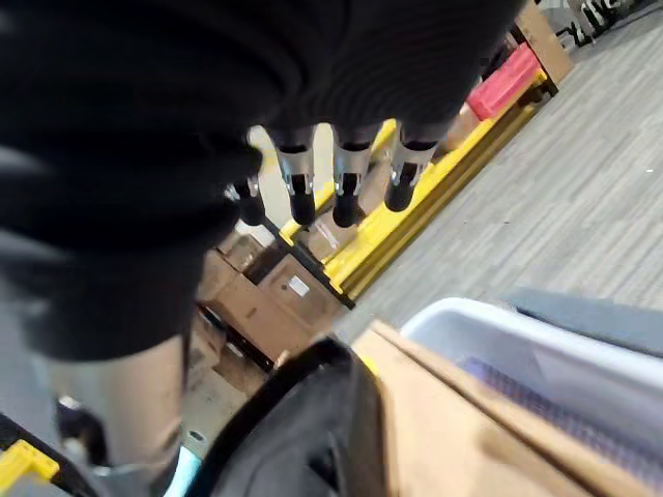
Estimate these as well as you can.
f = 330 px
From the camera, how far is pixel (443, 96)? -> approximately 9.5 cm
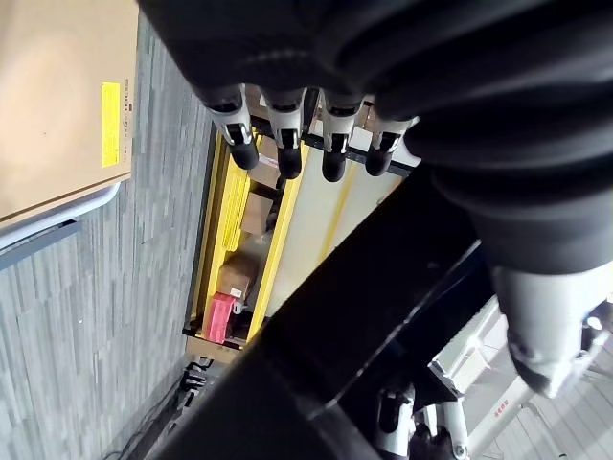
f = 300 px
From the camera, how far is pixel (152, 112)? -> approximately 117.3 cm
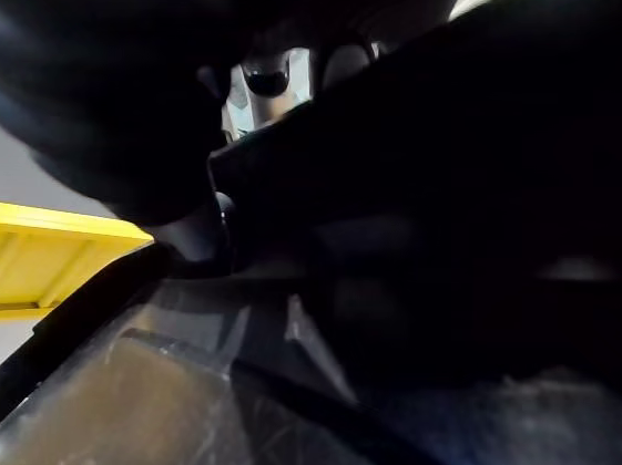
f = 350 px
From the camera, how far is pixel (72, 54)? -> approximately 9.0 cm
